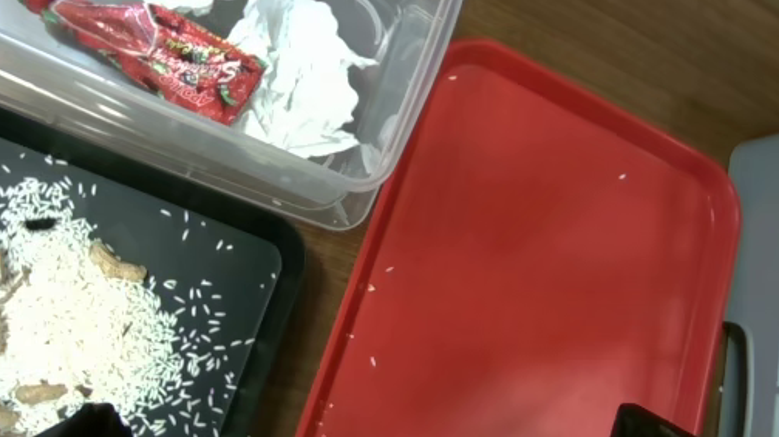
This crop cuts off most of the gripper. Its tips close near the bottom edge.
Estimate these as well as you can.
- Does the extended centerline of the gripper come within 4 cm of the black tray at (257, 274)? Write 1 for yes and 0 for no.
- 0
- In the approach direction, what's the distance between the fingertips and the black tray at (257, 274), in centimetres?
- 21.0 cm
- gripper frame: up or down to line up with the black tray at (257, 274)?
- down
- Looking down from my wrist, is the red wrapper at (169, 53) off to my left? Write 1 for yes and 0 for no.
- 1
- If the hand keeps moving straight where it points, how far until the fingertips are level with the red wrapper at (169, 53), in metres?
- 0.252 m
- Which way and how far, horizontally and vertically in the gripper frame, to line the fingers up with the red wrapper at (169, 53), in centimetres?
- 12.1 cm left, then 4.8 cm up
